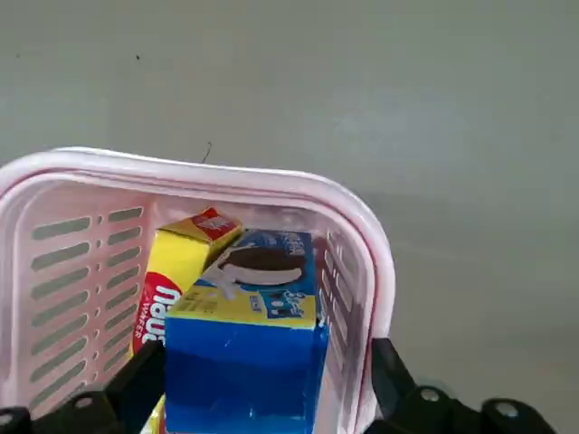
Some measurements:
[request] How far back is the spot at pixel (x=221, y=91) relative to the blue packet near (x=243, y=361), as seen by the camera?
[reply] 157 mm
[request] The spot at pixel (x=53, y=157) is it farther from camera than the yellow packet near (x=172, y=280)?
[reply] no
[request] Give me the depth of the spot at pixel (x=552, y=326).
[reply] 310 mm
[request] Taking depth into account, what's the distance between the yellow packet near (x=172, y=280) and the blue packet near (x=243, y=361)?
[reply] 103 mm
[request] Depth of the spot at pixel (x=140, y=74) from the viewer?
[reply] 294 mm
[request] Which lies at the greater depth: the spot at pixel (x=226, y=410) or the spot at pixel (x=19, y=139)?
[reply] the spot at pixel (x=19, y=139)
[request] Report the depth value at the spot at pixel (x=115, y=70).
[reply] 294 mm
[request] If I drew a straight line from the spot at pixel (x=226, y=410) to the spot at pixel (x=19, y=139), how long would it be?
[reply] 307 mm
